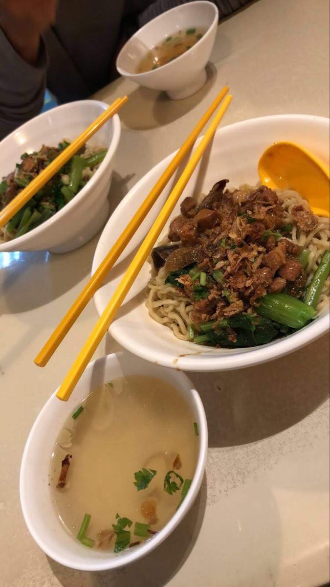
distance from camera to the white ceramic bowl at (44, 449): 30.6 cm
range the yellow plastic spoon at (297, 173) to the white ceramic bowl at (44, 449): 25.6 cm
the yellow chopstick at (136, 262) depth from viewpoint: 32.5 cm
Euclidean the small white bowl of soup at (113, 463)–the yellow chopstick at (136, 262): 12.6 cm
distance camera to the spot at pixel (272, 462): 30.6 cm
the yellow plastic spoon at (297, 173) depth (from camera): 36.8 cm
